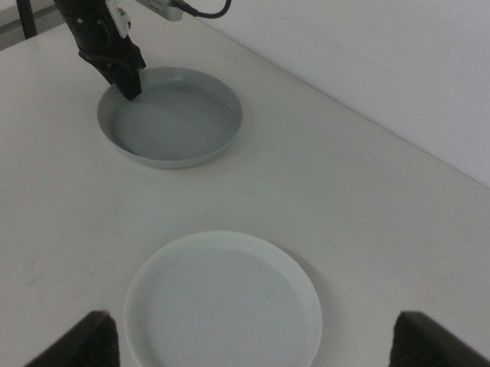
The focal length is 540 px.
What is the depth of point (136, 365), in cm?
49.8
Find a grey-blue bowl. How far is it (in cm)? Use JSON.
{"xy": [172, 116], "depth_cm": 70.8}
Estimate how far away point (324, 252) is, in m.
0.590
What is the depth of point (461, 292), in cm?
56.9
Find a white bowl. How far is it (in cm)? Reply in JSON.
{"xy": [223, 317], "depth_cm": 52.9}
